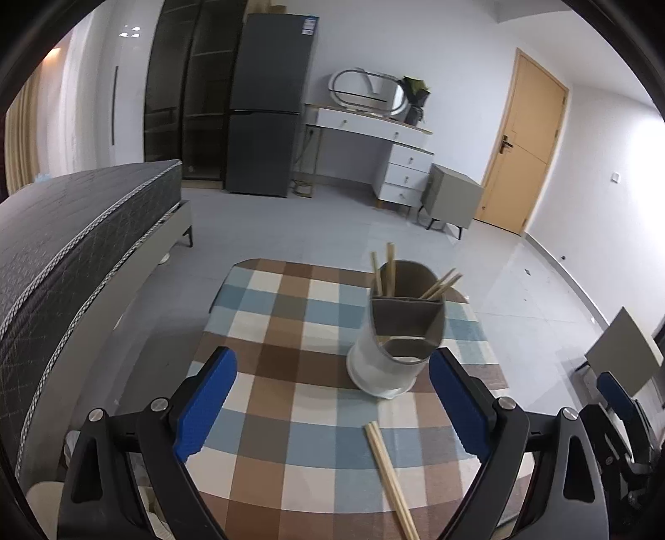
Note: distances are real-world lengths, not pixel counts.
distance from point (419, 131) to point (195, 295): 6 feet
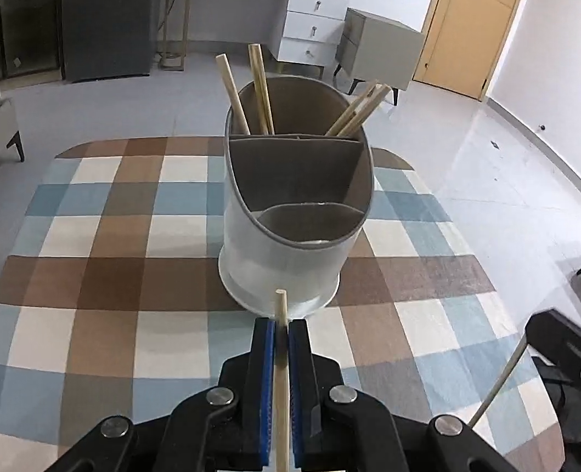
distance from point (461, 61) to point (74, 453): 11 feet
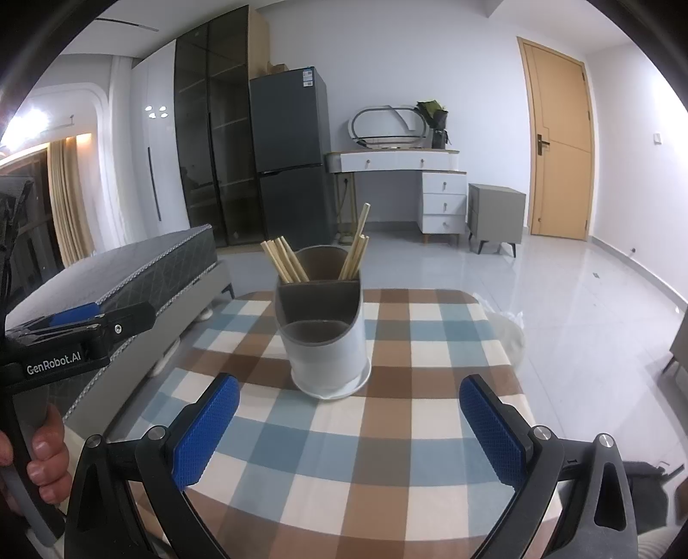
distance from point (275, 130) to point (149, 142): 5 feet
